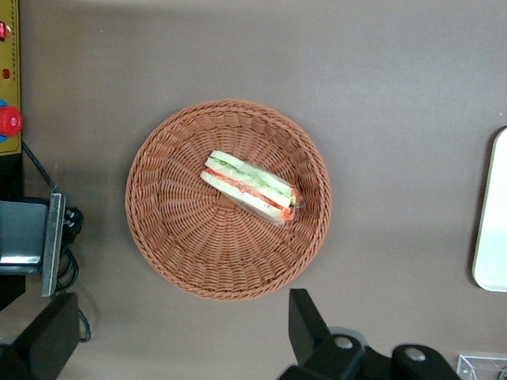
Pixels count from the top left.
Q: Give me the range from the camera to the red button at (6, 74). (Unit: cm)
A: Estimated at 50 cm.
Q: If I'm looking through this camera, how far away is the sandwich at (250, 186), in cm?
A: It's roughly 47 cm from the lens.
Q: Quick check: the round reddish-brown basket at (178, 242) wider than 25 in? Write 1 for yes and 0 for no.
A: 0
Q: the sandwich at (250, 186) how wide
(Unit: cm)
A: roughly 5 cm
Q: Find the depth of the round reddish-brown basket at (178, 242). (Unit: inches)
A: Somewhere near 22 in.
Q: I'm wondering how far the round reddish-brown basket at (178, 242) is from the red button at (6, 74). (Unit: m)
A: About 0.35 m apart.
